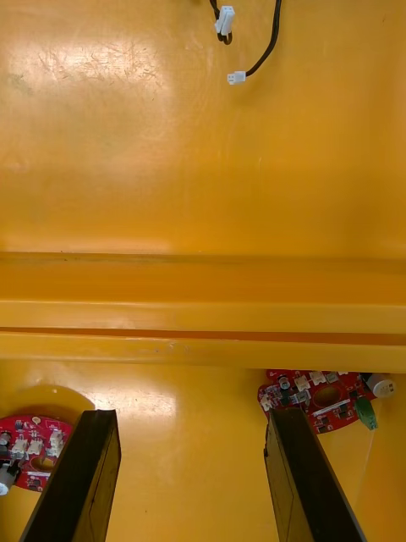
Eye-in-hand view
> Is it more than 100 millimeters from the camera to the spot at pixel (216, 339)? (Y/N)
Y
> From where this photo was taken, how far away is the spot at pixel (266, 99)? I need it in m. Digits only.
0.189
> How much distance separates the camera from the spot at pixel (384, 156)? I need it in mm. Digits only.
197
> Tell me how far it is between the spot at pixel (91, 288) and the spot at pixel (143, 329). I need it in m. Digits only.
0.035
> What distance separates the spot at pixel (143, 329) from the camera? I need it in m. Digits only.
0.159
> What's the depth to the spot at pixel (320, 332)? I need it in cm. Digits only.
15.9
